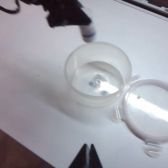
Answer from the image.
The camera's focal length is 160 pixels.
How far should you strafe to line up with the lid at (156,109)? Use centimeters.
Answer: 13.7 cm right or so.
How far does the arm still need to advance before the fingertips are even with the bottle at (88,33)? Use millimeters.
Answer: Looks like 252 mm.
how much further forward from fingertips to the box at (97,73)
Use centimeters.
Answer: Around 33.0 cm to go.
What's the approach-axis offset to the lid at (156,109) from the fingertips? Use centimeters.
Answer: 24.3 cm.
